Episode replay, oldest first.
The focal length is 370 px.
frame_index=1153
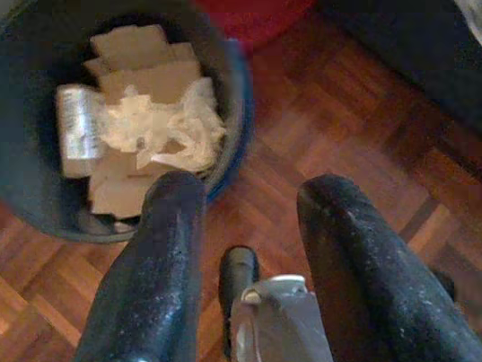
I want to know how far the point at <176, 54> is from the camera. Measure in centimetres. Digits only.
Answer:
46.7
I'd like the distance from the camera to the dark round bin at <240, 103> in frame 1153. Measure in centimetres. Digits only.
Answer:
39.9
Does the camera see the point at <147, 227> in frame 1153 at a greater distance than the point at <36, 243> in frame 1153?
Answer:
Nope.
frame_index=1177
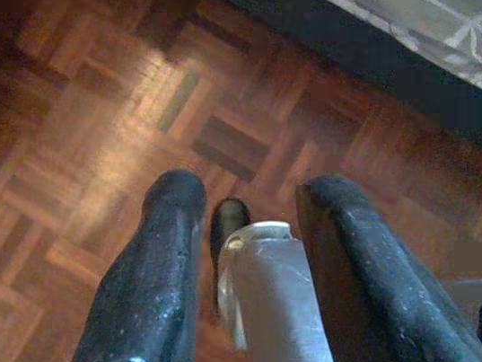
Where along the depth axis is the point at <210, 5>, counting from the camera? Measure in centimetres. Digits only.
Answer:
63.3
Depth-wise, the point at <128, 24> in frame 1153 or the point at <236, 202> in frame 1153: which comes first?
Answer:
point at <128, 24> in frame 1153
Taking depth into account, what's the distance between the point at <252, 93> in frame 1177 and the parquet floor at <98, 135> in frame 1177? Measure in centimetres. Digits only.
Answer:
28.3
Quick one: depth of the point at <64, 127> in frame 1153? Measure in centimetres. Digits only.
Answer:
46.1
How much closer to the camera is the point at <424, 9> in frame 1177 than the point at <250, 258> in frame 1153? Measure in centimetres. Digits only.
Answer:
22.4
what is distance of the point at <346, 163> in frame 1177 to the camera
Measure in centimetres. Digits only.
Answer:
66.7
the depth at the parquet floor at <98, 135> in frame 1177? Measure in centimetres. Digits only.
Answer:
63.3
